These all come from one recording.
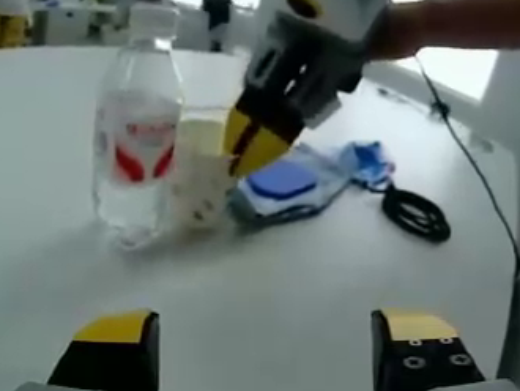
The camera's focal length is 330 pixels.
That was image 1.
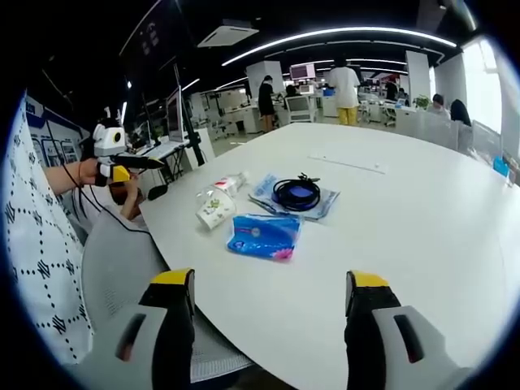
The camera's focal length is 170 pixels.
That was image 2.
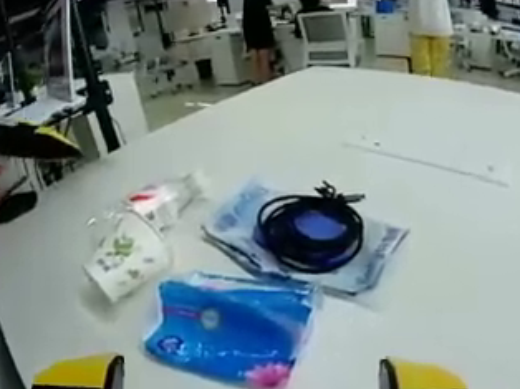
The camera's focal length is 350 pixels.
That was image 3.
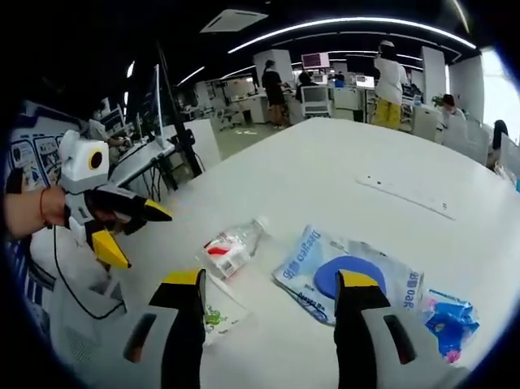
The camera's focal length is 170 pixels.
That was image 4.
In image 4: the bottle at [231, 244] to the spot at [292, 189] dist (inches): 8.7
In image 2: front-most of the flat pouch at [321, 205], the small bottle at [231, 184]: flat pouch
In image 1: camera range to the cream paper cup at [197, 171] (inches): 10.1
